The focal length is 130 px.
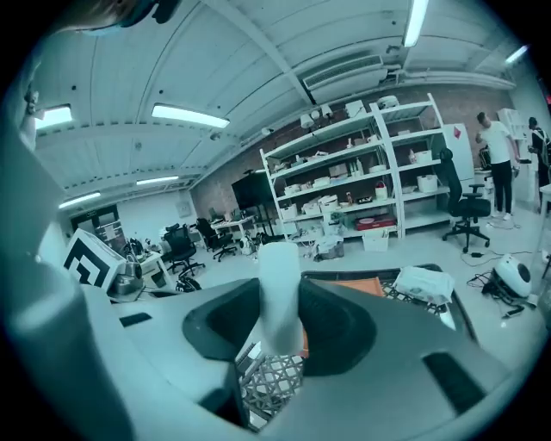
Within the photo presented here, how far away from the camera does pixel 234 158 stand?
3498 mm

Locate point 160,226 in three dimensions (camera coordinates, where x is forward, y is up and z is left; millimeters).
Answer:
(3802, -427, 4438)

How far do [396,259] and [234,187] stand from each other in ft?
11.434

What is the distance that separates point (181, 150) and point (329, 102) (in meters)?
3.529

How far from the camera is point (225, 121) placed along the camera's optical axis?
180.2cm

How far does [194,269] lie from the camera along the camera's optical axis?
2.740 m

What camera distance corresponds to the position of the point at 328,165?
239.1 cm

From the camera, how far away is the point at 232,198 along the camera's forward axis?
3919mm

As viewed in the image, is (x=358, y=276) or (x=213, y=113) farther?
(x=213, y=113)

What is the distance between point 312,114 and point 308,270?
2431 mm

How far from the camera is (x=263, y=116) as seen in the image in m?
2.520

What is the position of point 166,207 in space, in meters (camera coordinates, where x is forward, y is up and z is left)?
(4.114, 0.328, 4.434)

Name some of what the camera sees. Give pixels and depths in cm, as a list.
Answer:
- white tube (280, 296): 9.1 cm

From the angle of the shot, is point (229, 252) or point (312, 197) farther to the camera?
point (229, 252)

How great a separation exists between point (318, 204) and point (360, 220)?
81.5cm

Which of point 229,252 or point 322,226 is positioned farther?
point 229,252

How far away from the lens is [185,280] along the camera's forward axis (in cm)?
141.3

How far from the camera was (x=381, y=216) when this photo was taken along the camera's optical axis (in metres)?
1.941
